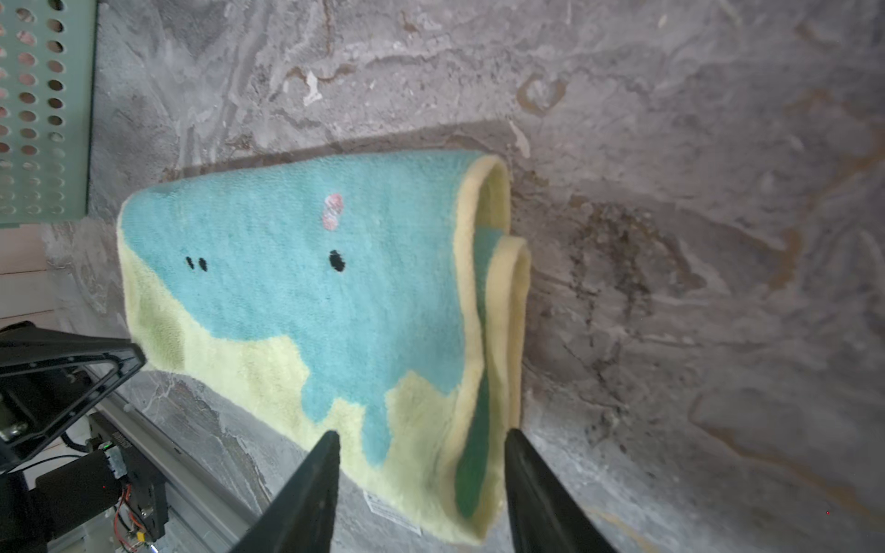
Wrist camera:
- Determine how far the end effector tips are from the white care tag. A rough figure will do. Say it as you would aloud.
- ninety-five millimetres
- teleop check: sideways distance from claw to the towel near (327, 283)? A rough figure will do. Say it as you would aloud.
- left by thirty-seven millimetres
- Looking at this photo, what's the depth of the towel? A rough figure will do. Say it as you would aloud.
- one hundred twenty-eight millimetres
